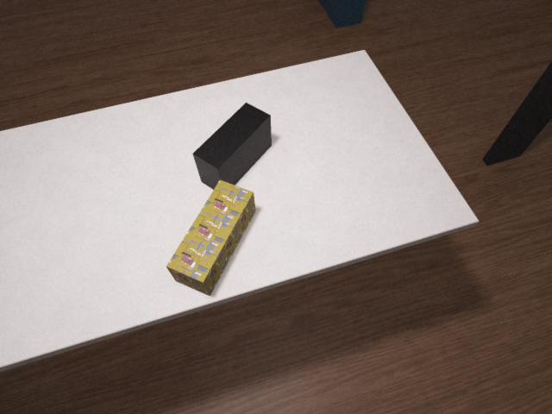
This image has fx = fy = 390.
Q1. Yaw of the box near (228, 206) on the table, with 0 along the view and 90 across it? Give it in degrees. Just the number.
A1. 25

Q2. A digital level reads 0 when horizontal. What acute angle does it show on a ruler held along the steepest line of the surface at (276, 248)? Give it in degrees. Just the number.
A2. 0

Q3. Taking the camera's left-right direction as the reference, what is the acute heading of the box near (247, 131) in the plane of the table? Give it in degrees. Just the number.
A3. 54

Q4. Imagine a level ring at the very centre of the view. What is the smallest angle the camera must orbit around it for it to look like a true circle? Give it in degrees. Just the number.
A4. 31

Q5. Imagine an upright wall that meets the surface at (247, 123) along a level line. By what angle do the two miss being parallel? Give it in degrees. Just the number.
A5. 90

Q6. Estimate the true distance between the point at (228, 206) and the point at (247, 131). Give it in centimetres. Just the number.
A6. 19.8

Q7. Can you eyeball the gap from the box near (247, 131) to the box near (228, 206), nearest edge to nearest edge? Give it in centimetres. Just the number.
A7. 0.8

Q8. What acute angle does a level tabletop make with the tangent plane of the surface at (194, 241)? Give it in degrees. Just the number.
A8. 0

